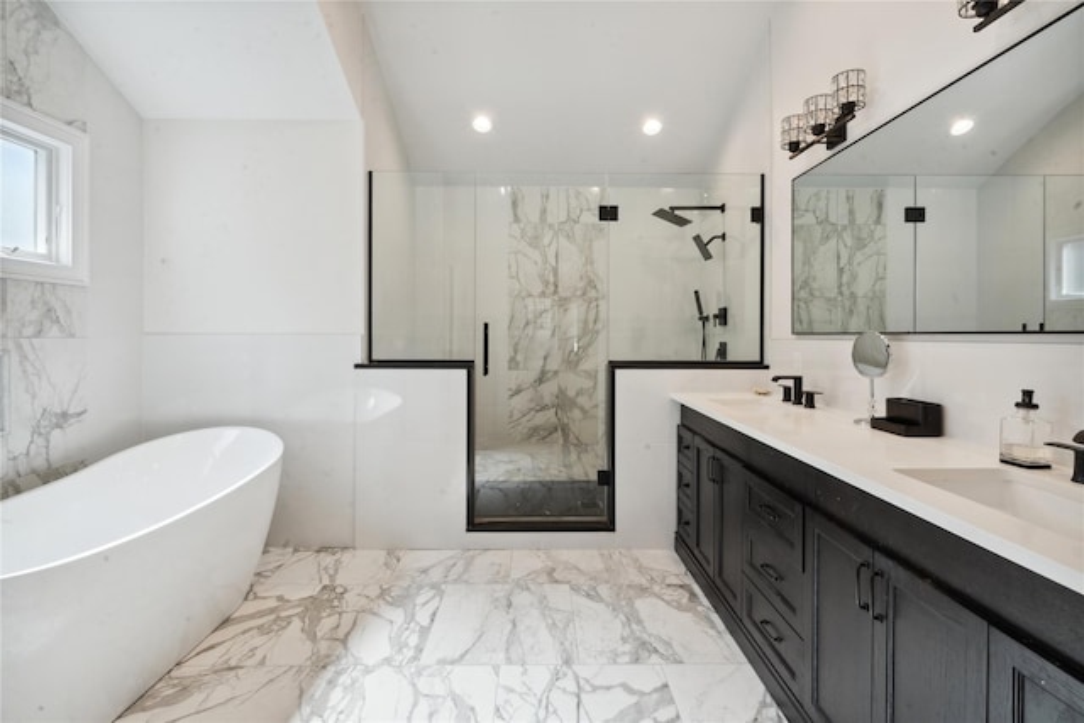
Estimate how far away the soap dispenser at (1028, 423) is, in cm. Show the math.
Endpoints: (1026, 388), (1026, 468)
Physical size ~ 20.0 cm
Size in pixels = 468 - 388 = 80 px
Focal length ~ 470 px
Depth = focal length * physical size / size in pixels = 470 * 20.0 / 80 = 117.5 cm
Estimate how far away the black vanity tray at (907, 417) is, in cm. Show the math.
Endpoints: (870, 419), (943, 424)
Physical size ~ 23.9 cm
Size in pixels = sqrt((943 - 870)**2 + (424 - 419)**2) = 73 px
Depth = focal length * physical size / size in pixels = 470 * 23.9 / 73 = 153.9 cm
